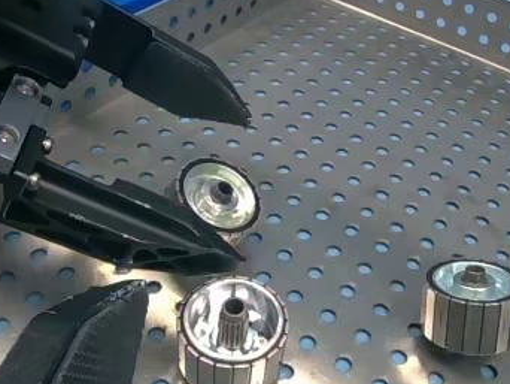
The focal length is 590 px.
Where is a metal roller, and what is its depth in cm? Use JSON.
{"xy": [474, 298], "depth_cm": 21.9}
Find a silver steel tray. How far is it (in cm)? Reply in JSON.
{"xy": [439, 120], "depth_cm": 34.5}
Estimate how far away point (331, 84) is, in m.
0.356
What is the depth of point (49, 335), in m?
0.074
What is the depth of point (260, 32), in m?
0.387
